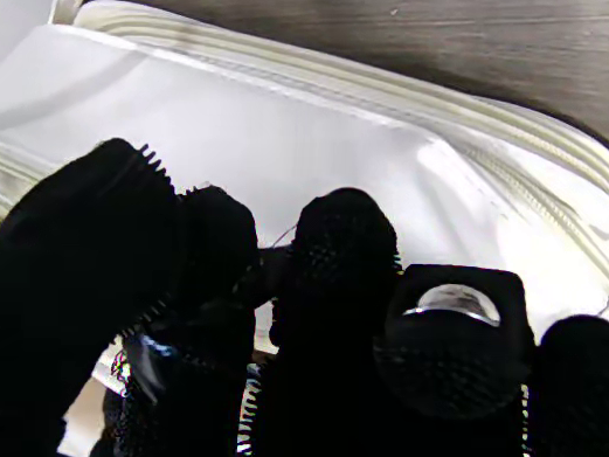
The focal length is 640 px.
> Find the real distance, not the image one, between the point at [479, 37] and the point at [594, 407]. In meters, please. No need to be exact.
approximately 0.11 m
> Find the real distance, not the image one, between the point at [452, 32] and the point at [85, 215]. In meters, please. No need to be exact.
approximately 0.13 m
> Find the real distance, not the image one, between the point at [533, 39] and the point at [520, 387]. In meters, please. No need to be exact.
approximately 0.11 m
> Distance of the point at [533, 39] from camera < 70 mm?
no
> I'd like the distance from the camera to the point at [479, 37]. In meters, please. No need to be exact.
approximately 0.17 m
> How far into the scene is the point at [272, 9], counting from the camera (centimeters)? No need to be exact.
approximately 21 cm
